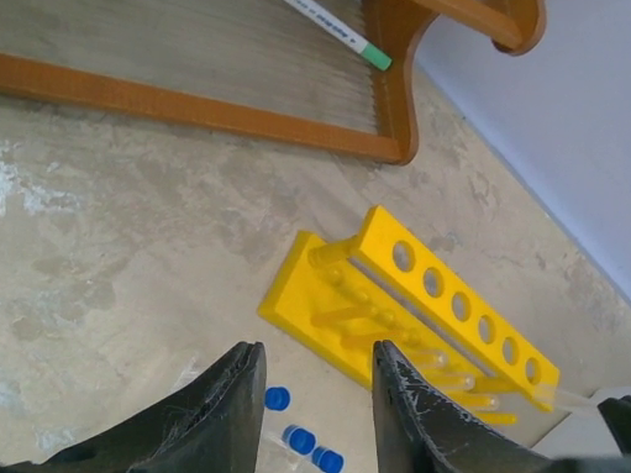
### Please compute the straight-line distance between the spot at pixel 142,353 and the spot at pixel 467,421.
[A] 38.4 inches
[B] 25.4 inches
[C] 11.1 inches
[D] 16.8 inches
C

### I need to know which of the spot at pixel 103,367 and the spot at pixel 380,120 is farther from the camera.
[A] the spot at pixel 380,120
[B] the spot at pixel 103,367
A

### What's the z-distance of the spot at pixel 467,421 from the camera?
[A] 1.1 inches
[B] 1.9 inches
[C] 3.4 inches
C

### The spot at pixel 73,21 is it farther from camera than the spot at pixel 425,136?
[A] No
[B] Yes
A

